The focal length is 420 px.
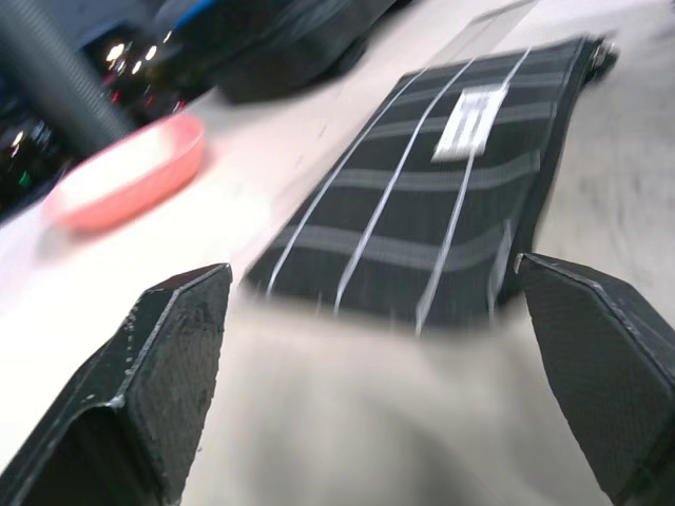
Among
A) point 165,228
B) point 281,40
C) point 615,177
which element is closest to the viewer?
point 615,177

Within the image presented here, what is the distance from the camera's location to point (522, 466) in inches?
3.70

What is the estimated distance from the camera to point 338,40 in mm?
402

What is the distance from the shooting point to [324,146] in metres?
0.30

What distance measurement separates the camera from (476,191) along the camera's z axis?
162 millimetres

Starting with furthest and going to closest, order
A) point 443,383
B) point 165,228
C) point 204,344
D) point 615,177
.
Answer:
point 165,228 → point 615,177 → point 443,383 → point 204,344

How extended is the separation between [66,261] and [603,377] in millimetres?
358

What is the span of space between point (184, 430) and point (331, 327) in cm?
8.8

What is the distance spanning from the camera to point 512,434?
102 millimetres

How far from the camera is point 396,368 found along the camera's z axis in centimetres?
13.2

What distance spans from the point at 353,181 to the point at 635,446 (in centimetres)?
15.8

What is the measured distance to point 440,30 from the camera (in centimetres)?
41.1

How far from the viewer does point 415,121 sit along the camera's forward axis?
218 millimetres

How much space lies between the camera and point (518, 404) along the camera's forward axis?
0.11 m

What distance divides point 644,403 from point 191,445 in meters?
0.07

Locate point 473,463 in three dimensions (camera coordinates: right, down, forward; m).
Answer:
(0.033, 0.051, 0.101)

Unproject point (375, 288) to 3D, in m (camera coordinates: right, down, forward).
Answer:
(0.015, 0.012, 0.155)

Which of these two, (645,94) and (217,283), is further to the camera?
(645,94)

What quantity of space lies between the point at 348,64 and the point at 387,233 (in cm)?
31.3

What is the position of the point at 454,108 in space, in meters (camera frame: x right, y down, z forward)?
(0.059, -0.074, 0.209)

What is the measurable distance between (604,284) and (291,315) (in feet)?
0.39

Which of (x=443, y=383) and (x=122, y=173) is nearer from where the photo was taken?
(x=443, y=383)

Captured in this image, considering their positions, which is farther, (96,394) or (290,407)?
(290,407)
